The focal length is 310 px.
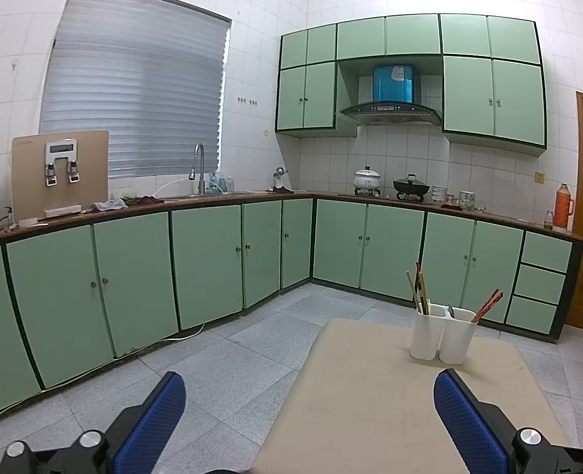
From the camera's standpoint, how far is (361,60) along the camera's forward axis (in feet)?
7.39

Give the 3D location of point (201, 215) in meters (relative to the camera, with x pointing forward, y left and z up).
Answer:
(1.646, 0.492, 0.126)

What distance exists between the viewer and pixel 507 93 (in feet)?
5.25

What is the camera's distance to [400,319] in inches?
78.16

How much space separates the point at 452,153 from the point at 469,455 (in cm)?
268.7

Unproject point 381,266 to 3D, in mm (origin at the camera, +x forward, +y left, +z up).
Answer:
(2272, -683, -215)

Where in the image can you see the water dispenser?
(59,174)

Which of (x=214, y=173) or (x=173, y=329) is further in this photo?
(x=214, y=173)

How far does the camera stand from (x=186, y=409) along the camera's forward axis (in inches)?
42.12

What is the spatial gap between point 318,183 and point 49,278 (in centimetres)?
256.2

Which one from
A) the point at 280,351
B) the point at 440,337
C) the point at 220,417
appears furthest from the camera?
the point at 280,351

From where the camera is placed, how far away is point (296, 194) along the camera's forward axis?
7.789 ft

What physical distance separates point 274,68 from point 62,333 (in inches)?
107.29

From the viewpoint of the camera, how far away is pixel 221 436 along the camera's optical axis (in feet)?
3.09

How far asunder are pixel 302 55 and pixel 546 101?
2151 mm

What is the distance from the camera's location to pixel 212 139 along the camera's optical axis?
228.4 cm

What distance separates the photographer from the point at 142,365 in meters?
1.33

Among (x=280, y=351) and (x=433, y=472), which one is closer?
(x=433, y=472)
